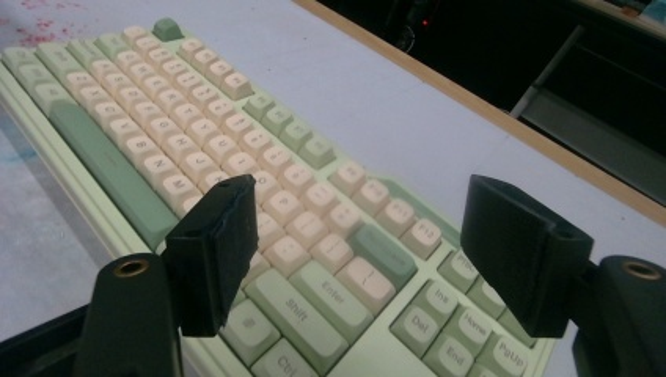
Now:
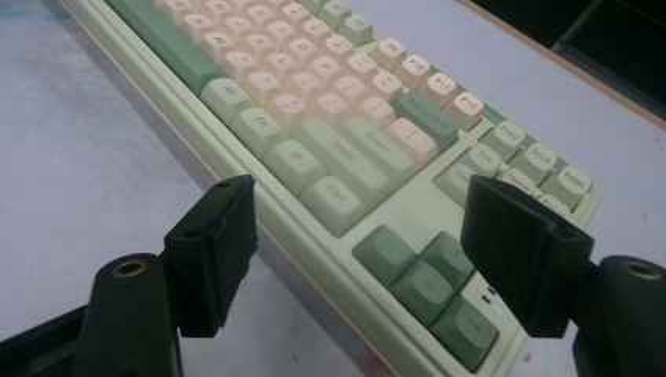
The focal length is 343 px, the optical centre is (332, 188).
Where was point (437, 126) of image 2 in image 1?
[394, 263]
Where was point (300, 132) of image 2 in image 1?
[254, 290]
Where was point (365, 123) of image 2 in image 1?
[320, 269]
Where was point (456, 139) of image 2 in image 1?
[414, 271]
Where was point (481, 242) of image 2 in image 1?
on the gripper
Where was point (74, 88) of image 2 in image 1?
[31, 242]
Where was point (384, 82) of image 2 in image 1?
[341, 216]
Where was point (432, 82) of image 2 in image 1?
[390, 209]
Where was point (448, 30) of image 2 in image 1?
[415, 117]
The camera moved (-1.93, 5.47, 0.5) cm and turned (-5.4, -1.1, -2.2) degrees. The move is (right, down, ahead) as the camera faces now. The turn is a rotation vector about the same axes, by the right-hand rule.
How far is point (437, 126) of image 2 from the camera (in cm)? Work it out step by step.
In image 1: (394, 263)
Lens distortion: small
Corrected for the turn = (394, 263) rotated by (5.4, 1.1, 2.2) degrees = (397, 232)
Disparity in y = 232 − 126 = 106 px
Pixels from centre = 232 − 188 = 44 px
Depth = (focal length × move down − pixels from centre × move ahead) ÷ disparity = (343 × 5.47 − 44 × 0.5) ÷ 106 = (1876.21 − 22) ÷ 106 = 1854.21 ÷ 106 = 17.5 cm
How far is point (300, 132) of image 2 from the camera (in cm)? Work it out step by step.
In image 1: (254, 290)
Lens distortion: small
Corrected for the turn = (254, 290) rotated by (5.4, 1.1, 2.2) degrees = (259, 253)
Disparity in y = 253 − 132 = 121 px
Pixels from centre = 253 − 188 = 65 px
Depth = (focal length × move down − pixels from centre × move ahead) ÷ disparity = (343 × 5.47 − 65 × 0.5) ÷ 121 = (1876.21 − 32.5) ÷ 121 = 1843.71 ÷ 121 = 15.2 cm
